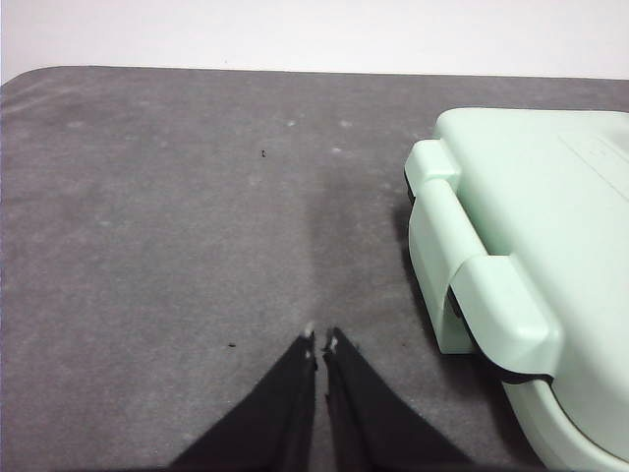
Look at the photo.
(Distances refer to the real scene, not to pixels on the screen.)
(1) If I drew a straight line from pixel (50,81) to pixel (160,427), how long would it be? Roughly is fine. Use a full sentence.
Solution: The Euclidean distance from pixel (50,81) to pixel (160,427) measures 578 millimeters.
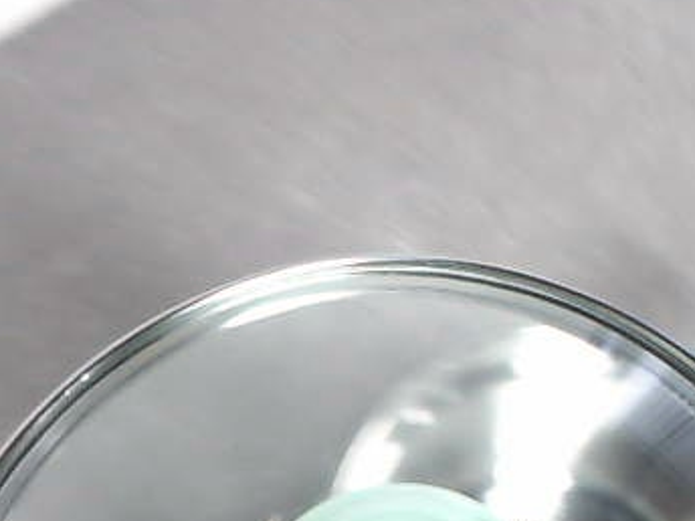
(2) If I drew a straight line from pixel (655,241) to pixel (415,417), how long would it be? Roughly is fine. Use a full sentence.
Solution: The Euclidean distance from pixel (655,241) to pixel (415,417) measures 341 millimeters.
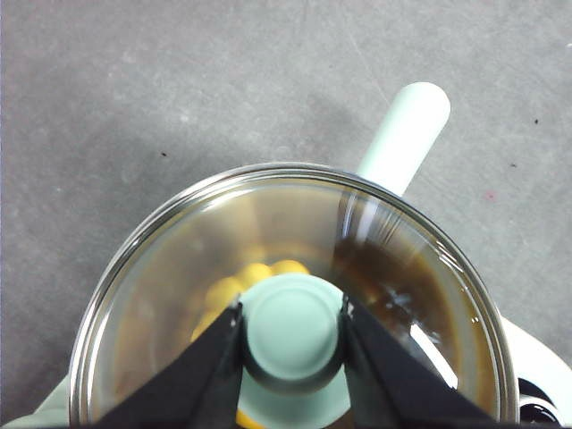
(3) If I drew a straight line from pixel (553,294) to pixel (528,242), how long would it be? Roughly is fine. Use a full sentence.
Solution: The Euclidean distance from pixel (553,294) to pixel (528,242) measures 42 millimeters.
